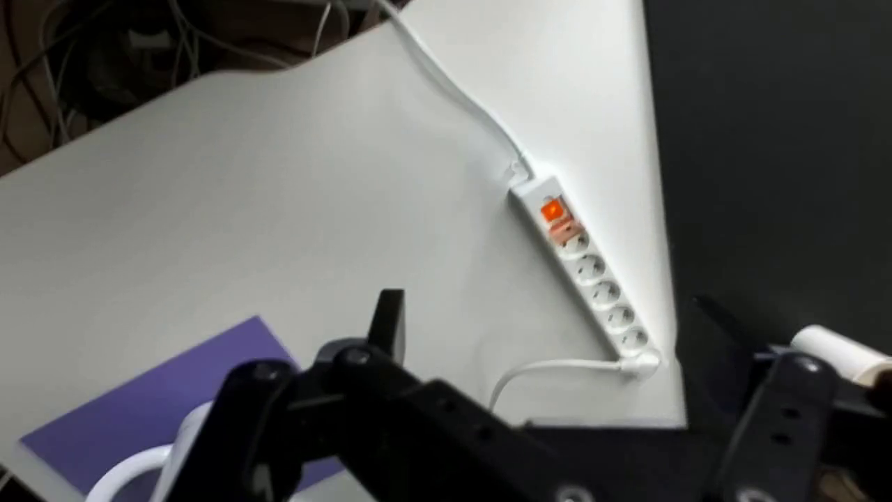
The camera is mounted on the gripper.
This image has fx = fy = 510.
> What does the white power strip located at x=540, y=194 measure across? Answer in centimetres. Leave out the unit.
5.1
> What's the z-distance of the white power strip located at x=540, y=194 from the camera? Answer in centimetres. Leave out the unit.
56.2
